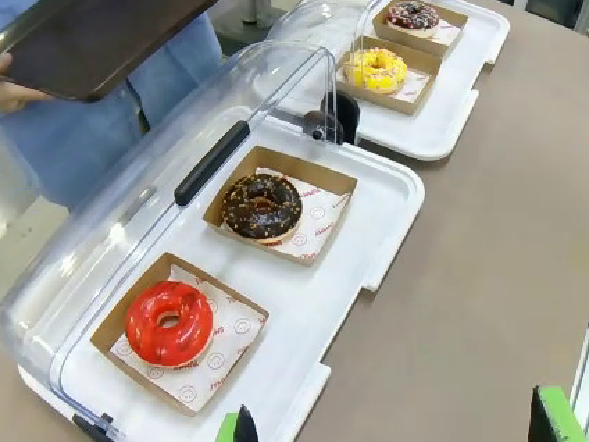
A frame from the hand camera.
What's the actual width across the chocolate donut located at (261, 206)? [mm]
Approximately 89mm.
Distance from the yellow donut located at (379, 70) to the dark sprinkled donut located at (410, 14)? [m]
Approximately 0.180m.
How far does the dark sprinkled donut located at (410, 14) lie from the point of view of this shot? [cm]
Approximately 80.9cm.
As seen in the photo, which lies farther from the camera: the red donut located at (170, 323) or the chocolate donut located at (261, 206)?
The chocolate donut.
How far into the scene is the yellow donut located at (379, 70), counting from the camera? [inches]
Approximately 28.4in.
